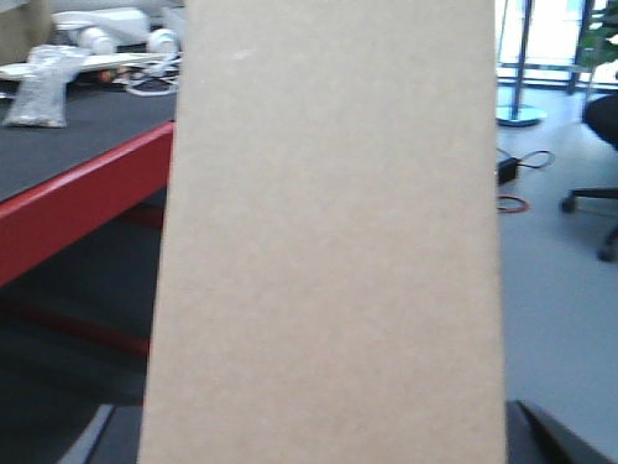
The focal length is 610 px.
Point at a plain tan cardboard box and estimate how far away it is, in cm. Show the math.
Pixel: (323, 454)
Edges: (158, 296), (498, 296)
Span in the image = 498 - 158 = 340 px
Actual span ~ 4.6 cm
Depth = focal length * actual span / span in the image = 610 * 4.6 / 340 = 8.3 cm
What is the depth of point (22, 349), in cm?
184.2
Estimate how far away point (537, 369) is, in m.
1.630
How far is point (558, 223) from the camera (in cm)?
231.8
